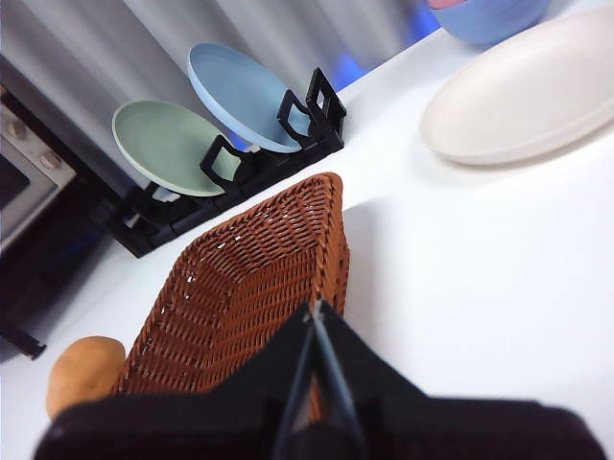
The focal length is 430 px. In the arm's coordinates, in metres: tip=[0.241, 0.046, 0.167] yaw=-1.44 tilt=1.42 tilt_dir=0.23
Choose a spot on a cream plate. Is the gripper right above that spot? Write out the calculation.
Cream plate: at (518, 91)
Spot straight below the gripper: below the image
Error right in the image ≈ 0.159 m
Error up in the image ≈ 0.336 m
Image right, in the arm's axes = (cos(yaw), sin(yaw)) = (cos(-1.44), sin(-1.44)) = (0.130, -0.991)
Image up, in the arm's axes = (-sin(yaw), cos(yaw)) = (0.991, 0.130)
Move = error right · image right + error up · image up = 0.159 · (0.130, -0.991) + 0.336 · (0.991, 0.130) = (0.354, -0.114) m
Goal = tip + move = (0.241, 0.046) + (0.354, -0.114) = (0.595, -0.068) m
Distance to move = √(0.354² + (-0.114)²) = 0.372 m
Lined up (within 0.02 m)? 0.372 ≥ 0.02, so no
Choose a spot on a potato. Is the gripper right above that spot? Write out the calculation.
Potato: at (84, 375)
Spot straight below the gripper: below the image
Error right in the image ≈ -0.276 m
Error up in the image ≈ 0.159 m
Image right, in the arm's axes = (cos(yaw), sin(yaw)) = (cos(-1.44), sin(-1.44)) = (0.130, -0.991)
Image up, in the arm's axes = (-sin(yaw), cos(yaw)) = (0.991, 0.130)
Move = error right · image right + error up · image up = -0.276 · (0.130, -0.991) + 0.159 · (0.991, 0.130) = (0.122, 0.294) m
Goal = tip + move = (0.241, 0.046) + (0.122, 0.294) = (0.363, 0.340) m
Distance to move = √(0.122² + 0.294²) = 0.318 m
Lined up (within 0.02 m)? 0.318 ≥ 0.02, so no
